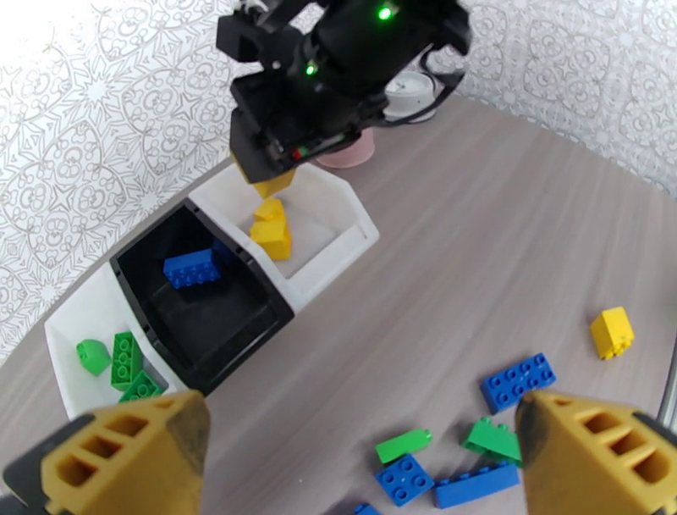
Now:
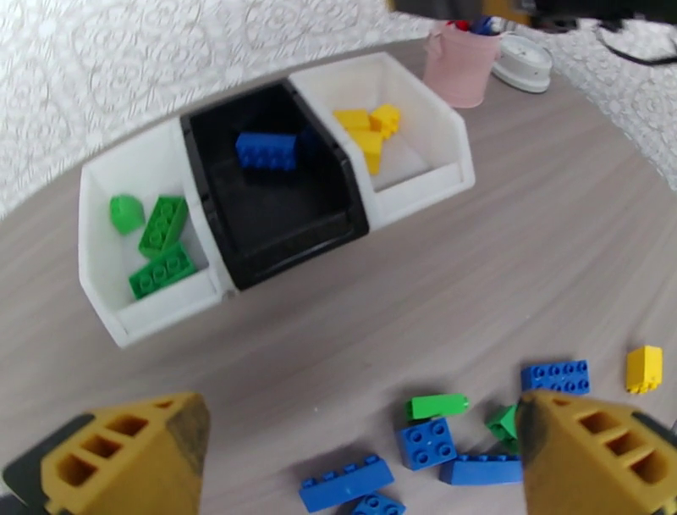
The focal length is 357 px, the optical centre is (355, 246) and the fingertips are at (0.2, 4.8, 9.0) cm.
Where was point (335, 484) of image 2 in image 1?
out of view
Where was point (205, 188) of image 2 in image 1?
[144, 320]
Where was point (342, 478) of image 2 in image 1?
out of view
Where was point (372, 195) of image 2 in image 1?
[285, 282]
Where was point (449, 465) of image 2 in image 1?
[433, 492]
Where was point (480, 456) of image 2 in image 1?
[461, 476]
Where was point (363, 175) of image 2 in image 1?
[270, 268]
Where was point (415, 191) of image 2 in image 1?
[325, 264]
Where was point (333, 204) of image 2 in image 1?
[258, 299]
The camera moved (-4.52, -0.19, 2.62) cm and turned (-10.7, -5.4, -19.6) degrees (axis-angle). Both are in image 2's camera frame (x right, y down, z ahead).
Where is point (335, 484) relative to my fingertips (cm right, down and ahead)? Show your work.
Match in image 1: out of view, so can't triangulate
Depth by eye ≈ 19.6 cm
Right of the camera ≈ -1.3 cm
Down from the camera ≈ 15.9 cm
Offset = (right, down, depth) - fingertips = (-1.3, 15.9, 19.6) - (0.2, 4.8, 9.0) = (-1.5, 11.1, 10.6) cm
Between the fingers? no
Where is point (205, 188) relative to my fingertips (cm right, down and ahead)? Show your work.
Match in image 1: (144, 320)
Lens distortion: too large to triangulate
Depth by eye ≈ 25.6 cm
Right of the camera ≈ -11.7 cm
Down from the camera ≈ -4.5 cm
Offset = (right, down, depth) - fingertips = (-11.7, -4.5, 25.6) - (0.2, 4.8, 9.0) = (-11.9, -9.3, 16.6) cm
Between the fingers? no
